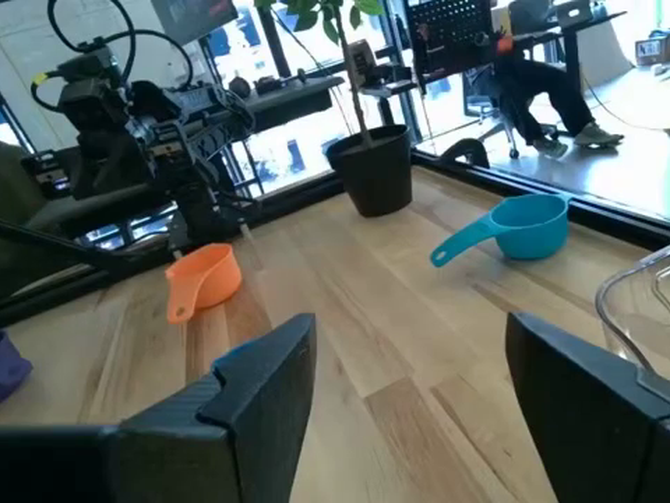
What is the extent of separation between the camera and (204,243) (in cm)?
72.9

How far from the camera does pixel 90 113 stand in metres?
0.53

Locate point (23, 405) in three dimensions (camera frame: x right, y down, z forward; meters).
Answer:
(-0.312, 0.155, 0.477)

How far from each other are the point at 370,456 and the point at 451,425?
0.05m

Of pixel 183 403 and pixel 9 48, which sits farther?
pixel 9 48

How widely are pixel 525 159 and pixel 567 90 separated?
1.662 feet

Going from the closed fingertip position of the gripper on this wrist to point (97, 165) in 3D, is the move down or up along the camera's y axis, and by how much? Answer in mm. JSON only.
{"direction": "up", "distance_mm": 118}

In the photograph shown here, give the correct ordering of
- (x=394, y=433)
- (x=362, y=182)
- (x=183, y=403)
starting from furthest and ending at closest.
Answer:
(x=362, y=182)
(x=394, y=433)
(x=183, y=403)

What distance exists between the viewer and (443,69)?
2.26 meters

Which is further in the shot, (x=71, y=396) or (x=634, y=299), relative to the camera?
(x=71, y=396)

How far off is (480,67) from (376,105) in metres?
0.67

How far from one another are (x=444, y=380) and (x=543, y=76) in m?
2.74

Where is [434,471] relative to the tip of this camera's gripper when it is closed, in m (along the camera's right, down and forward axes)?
(0.038, 0.109, 0.149)

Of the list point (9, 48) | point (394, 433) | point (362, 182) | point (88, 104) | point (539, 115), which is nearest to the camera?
point (394, 433)

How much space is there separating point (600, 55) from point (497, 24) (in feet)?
5.13

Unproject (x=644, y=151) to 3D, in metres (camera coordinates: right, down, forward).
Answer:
(1.781, -0.576, 2.449)

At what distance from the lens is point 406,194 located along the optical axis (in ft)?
2.06

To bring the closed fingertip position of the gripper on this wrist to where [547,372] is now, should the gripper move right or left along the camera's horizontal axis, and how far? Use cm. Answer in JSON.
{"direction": "right", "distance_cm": 2.0}

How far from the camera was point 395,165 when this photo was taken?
0.60 metres

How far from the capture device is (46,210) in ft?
3.76

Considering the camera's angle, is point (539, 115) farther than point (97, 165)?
Yes

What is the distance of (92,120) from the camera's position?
536 millimetres

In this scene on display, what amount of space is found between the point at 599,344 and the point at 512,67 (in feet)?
8.37

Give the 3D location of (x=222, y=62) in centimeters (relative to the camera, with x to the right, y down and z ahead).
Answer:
(-67.1, -114.0, 278.5)

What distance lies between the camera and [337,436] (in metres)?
0.30

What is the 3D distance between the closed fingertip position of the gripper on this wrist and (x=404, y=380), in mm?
237

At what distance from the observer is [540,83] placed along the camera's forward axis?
257.8cm
